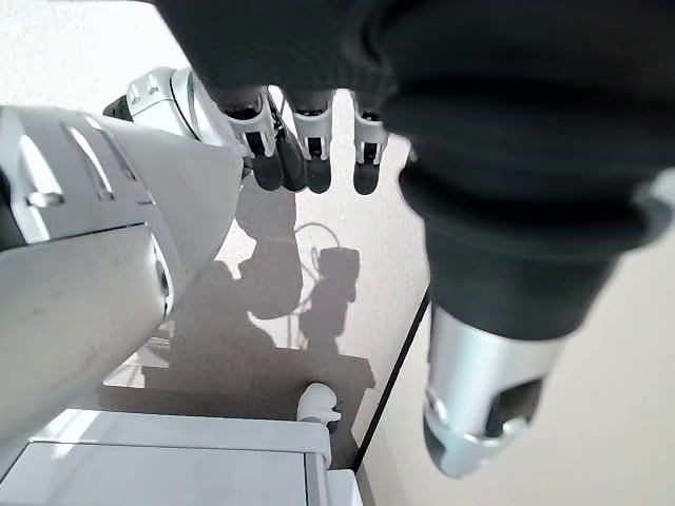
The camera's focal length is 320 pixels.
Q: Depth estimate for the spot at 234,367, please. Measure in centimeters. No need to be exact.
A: Roughly 85 cm
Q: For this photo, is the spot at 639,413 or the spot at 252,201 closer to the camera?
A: The spot at 639,413
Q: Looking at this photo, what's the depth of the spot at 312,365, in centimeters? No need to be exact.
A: Roughly 86 cm
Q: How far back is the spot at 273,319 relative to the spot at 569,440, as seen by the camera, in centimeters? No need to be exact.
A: Roughly 38 cm
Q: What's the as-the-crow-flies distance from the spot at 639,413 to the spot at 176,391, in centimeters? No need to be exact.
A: Roughly 90 cm
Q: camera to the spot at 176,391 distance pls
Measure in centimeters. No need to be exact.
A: Roughly 85 cm
